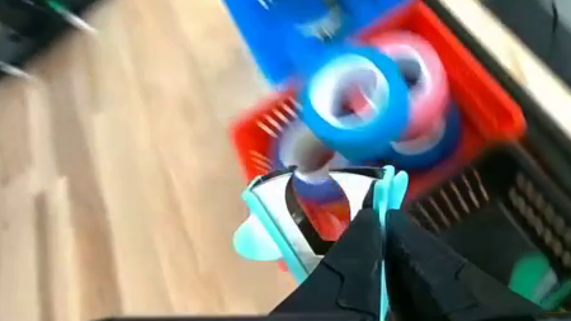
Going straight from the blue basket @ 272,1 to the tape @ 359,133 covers 226 mm.
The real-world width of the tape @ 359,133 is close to 63 mm.
